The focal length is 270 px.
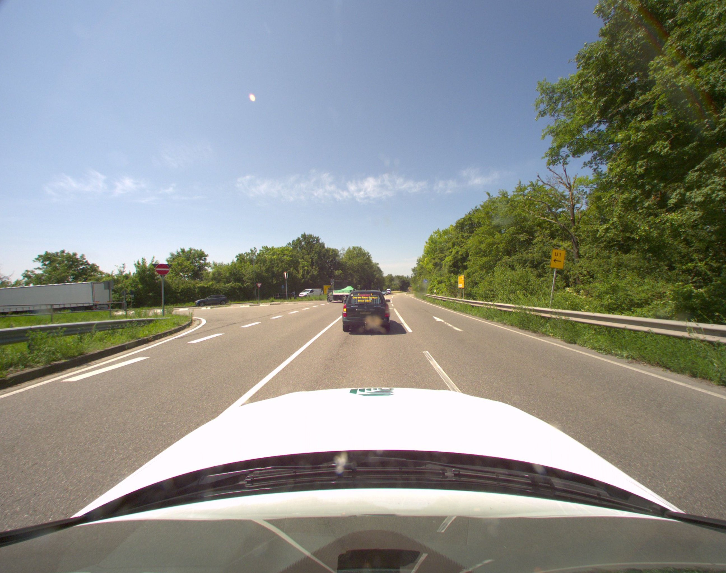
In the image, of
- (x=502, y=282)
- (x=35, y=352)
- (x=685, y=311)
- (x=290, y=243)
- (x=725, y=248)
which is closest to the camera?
(x=35, y=352)

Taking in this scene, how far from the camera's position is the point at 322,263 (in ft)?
212

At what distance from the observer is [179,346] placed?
23.5 feet

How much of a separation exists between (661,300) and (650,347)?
441cm

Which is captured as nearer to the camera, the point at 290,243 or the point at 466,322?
the point at 466,322

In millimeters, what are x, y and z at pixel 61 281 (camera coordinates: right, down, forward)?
(-44759, -555, 39650)

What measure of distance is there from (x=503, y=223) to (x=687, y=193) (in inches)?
498

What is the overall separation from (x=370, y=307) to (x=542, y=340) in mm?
4986

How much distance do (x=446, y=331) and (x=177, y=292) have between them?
4603cm

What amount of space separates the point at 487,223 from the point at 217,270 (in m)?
43.6

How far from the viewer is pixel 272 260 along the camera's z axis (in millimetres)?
52487

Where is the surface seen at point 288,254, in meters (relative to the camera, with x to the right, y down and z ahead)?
(-16.74, -6.33, 57.34)

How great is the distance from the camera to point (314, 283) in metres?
60.9

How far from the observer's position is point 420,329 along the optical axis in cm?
968

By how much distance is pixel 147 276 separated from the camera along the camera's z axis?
40061 millimetres

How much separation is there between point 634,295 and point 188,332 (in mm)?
14930

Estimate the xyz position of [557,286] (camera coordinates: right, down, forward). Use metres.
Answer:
(9.58, 0.10, 13.74)

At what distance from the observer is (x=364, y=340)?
26.5 ft

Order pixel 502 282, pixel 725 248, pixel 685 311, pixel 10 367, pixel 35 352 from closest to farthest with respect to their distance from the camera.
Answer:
1. pixel 10 367
2. pixel 35 352
3. pixel 685 311
4. pixel 725 248
5. pixel 502 282

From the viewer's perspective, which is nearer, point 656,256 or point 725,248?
point 725,248

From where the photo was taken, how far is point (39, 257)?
136ft

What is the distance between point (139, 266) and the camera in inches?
1547

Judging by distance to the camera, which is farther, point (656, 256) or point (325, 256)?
point (325, 256)
